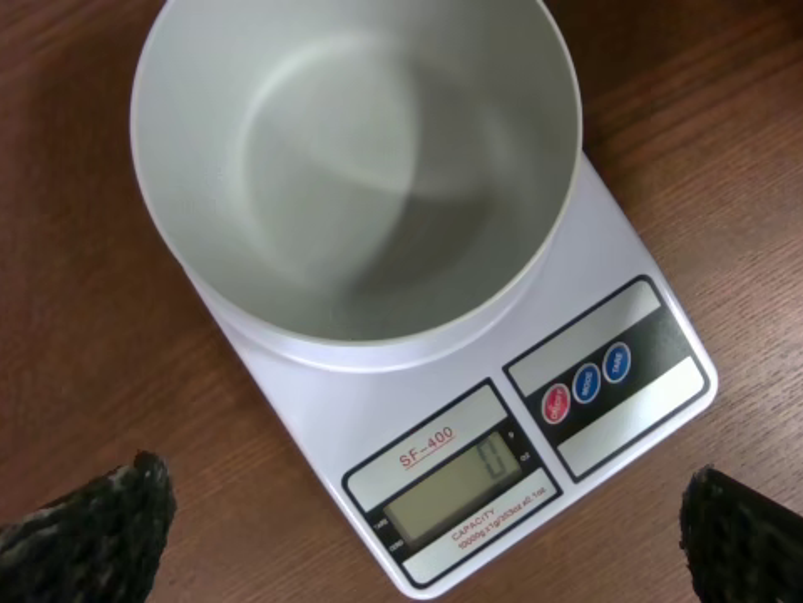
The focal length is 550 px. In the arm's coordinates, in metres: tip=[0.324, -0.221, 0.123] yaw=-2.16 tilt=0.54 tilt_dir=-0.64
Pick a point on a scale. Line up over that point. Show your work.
Scale: pixel (460, 444)
Spot straight below the gripper: (425, 416)
Error right in the image: about 0.014 m
Error up in the image: about -0.011 m
Image right, in the arm's axes = (cos(yaw), sin(yaw)) = (cos(-2.16), sin(-2.16)) = (-0.556, -0.831)
Image up, in the arm's axes = (-sin(yaw), cos(yaw)) = (0.831, -0.556)
Move = error right * image right + error up * image up = 0.014 * (-0.556, -0.831) + (-0.011) * (0.831, -0.556) = (-0.017, -0.006) m
New position = tip + move = (0.324, -0.221) + (-0.017, -0.006) = (0.307, -0.227) m
Distance to move = sqrt((-0.017)^2 + (-0.006)^2) = 0.018 m
Lined up before the move (within 0.02 m)? 0.018 < 0.02, so yes
